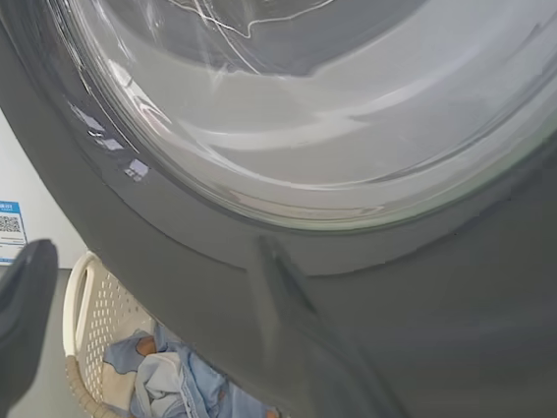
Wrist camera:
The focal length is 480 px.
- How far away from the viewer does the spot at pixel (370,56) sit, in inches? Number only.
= 16.6
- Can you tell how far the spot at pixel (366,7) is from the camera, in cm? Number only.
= 40.7
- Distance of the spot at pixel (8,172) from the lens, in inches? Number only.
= 16.6
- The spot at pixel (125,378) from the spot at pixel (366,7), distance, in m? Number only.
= 0.399
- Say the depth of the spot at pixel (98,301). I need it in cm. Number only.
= 45.2
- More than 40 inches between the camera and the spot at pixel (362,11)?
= no
